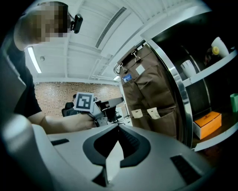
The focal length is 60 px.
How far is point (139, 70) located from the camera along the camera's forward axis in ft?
0.698

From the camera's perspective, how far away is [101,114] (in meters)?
0.184

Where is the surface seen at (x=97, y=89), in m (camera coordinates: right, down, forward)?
(-1.287, -0.346, 3.135)

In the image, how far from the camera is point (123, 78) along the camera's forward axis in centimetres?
31.7

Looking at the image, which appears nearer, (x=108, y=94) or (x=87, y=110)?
(x=87, y=110)

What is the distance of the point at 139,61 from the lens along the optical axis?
26.9 centimetres

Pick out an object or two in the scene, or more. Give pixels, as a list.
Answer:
- white card (113, 158)

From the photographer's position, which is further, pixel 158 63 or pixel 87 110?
pixel 158 63

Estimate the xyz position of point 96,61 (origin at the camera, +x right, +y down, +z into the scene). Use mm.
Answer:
(-984, -1427, 2122)

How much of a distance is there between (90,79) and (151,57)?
3.418 metres

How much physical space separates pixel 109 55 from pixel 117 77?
1464 mm

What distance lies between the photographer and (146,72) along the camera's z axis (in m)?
0.193

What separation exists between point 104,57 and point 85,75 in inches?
56.43

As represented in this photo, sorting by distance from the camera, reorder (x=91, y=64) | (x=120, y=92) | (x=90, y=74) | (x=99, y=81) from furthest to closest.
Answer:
(x=120, y=92)
(x=99, y=81)
(x=90, y=74)
(x=91, y=64)

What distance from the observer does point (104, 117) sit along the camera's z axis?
0.198 meters

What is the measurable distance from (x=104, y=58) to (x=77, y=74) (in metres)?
1.693

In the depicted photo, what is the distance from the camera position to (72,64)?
1.841 m

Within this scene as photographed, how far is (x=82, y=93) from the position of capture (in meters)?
0.177
